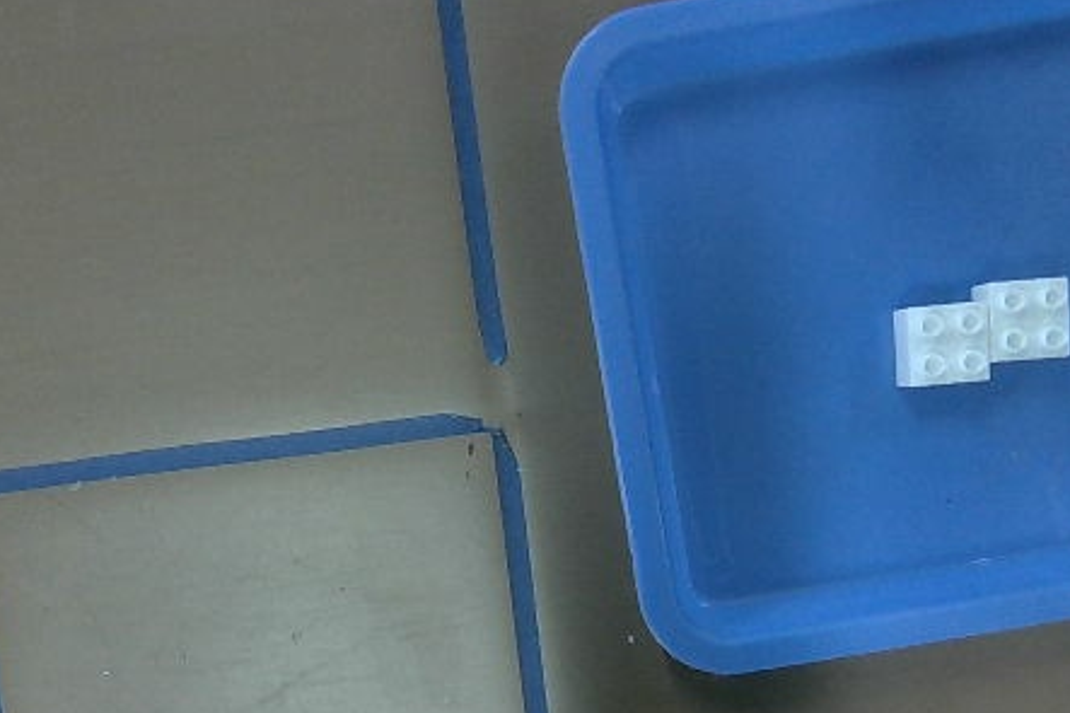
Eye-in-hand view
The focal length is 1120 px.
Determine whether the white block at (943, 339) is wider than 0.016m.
Yep

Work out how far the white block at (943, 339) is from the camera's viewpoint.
452mm

